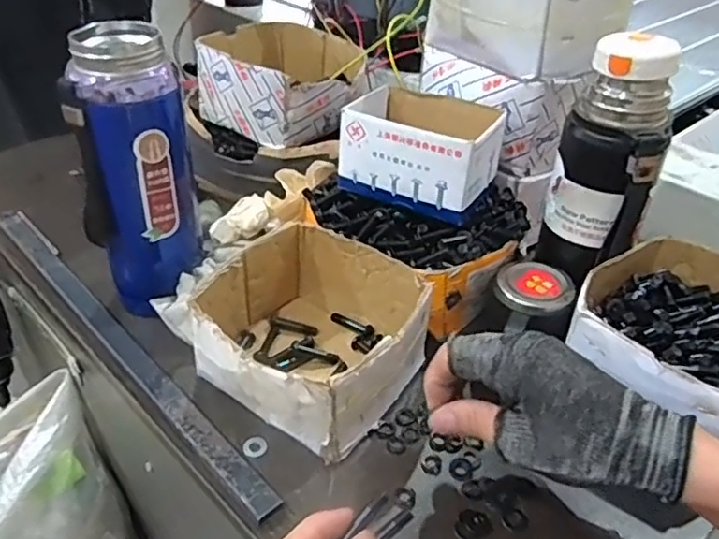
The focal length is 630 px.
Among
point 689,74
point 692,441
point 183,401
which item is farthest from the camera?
point 689,74

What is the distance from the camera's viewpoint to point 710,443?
330mm

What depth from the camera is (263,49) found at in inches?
29.46

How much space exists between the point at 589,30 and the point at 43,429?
60.0cm

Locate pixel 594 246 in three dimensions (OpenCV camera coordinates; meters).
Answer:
(0.184, -0.018, 0.495)

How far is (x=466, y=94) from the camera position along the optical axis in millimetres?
566

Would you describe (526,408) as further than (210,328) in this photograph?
No

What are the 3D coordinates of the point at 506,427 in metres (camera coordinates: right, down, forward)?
(0.082, 0.087, 0.351)

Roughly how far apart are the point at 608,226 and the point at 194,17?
3.051 feet

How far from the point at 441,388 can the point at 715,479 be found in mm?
150

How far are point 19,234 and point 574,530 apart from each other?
0.55 metres

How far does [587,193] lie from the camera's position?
47.9 cm

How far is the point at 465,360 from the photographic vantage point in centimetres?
36.7

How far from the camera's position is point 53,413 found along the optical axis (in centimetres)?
60.3

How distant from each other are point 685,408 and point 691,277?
15.9cm

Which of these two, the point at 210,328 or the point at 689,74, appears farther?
the point at 689,74

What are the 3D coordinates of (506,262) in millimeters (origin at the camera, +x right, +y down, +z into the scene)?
(123, -6, 528)

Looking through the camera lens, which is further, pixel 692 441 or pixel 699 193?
pixel 699 193

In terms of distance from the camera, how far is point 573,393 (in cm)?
33.5

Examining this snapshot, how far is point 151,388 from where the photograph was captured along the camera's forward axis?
461mm

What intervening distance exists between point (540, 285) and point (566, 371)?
0.16 m

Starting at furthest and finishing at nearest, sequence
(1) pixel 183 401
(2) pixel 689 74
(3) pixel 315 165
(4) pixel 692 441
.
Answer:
(2) pixel 689 74
(3) pixel 315 165
(1) pixel 183 401
(4) pixel 692 441

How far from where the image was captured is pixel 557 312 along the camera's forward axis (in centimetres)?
47.7
